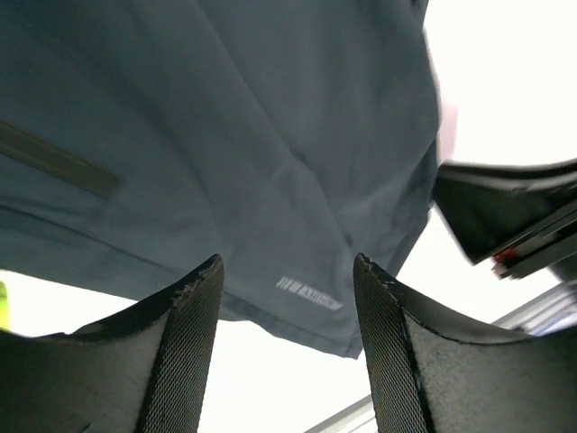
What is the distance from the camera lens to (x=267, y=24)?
185mm

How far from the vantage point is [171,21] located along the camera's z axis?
0.510 ft

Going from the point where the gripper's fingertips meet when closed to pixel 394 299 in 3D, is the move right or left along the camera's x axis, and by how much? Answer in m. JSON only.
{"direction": "right", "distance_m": 0.030}

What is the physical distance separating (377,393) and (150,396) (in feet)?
0.230

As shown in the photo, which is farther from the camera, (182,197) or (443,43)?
(443,43)

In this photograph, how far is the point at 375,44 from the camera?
22.8 centimetres

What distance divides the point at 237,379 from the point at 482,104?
320 millimetres

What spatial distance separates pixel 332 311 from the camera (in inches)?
11.10

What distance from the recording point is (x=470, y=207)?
253mm

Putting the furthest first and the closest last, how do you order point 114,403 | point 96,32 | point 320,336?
point 320,336, point 96,32, point 114,403

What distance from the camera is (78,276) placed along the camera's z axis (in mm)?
182

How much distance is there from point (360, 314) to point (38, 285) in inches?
6.35

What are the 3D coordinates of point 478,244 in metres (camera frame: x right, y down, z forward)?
(0.138, 0.017, 0.251)

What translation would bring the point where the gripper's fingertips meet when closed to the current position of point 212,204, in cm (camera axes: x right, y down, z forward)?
(-4.3, -2.7, 5.3)

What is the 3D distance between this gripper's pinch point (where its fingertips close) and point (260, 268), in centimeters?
8.5

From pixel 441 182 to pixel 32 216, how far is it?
266 mm

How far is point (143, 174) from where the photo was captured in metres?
0.180

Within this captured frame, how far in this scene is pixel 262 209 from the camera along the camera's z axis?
0.713 ft

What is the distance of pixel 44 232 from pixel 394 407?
6.70 inches

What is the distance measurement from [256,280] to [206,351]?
11.4cm

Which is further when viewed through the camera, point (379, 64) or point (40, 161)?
point (379, 64)

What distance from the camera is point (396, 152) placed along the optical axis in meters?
0.258

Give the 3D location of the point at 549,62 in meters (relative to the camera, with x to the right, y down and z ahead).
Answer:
(0.271, -0.164, 0.355)

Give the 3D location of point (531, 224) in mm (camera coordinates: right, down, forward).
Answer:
(158, 2, 224)

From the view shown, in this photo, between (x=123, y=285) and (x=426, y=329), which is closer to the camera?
(x=426, y=329)

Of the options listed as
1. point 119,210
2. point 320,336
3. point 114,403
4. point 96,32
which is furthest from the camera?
point 320,336

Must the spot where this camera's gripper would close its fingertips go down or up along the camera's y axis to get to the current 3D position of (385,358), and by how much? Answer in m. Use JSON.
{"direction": "down", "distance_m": 0.021}
